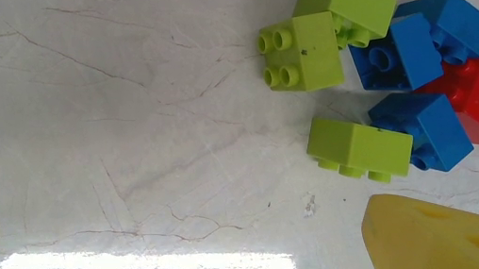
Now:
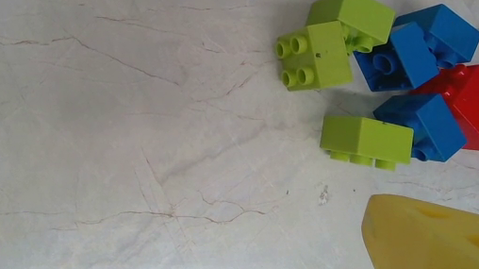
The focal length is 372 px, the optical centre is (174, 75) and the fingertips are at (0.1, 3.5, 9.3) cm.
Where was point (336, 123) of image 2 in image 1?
[325, 129]
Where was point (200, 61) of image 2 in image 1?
[169, 58]
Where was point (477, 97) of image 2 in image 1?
out of view
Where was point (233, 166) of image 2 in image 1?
[207, 177]
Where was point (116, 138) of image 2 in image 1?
[71, 148]
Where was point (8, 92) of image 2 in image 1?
out of view
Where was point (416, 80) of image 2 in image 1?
[416, 81]
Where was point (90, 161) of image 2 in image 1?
[40, 176]
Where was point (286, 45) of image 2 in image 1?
[268, 39]
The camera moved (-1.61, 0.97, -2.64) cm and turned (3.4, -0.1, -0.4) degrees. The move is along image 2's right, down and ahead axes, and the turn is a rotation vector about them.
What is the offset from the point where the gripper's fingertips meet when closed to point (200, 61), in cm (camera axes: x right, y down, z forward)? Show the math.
Match in image 1: (169, 58)
Lens distortion: small
Corrected for the turn = (169, 58) rotated by (-3.4, 0.1, 0.4) degrees = (170, 80)
Parallax in x = 170 − 200 = -30 px
Pixels from centre = 170 − 174 = -4 px
Depth = (focal length × move right − pixels from centre × move ahead) ÷ parallax = (372 × (-1.61) − (-4) × (-2.64)) ÷ (-30) = (-598.92 − 10.56) ÷ (-30) = -609.48 ÷ (-30) = 20.3 cm
Right of the camera = (x − centre x) × depth ÷ focal length = (200 − 174) × 20.3 ÷ 372 = 1.4 cm
Down from the camera = (y − centre y) × depth ÷ focal length = (61 − 75) × 20.3 ÷ 372 = -0.8 cm
Offset = (right, down, depth) − fingertips = (1.4, -0.8, 20.3) − (0.1, 3.5, 9.3) = (1.3, -4.3, 11.0) cm
Between the fingers? no
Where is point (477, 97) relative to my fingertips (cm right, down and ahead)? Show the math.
Match in image 1: out of view, so can't triangulate
Depth by eye ≈ 20.0 cm
Right of the camera ≈ 16.5 cm
Down from the camera ≈ 1.2 cm
Offset = (right, down, depth) − fingertips = (16.5, 1.2, 20.0) − (0.1, 3.5, 9.3) = (16.4, -2.3, 10.7) cm
Between the fingers? no
